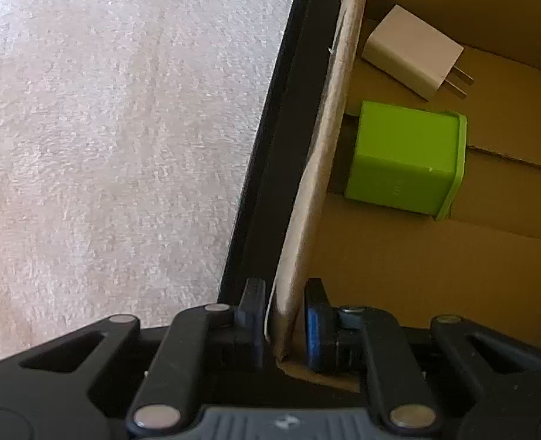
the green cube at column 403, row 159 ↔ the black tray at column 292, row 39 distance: 0.099 m
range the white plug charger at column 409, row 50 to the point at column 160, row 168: 0.147 m
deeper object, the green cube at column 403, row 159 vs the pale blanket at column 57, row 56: the pale blanket
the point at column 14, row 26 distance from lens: 0.254 m
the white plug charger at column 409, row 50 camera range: 0.209 m
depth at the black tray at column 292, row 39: 0.225 m
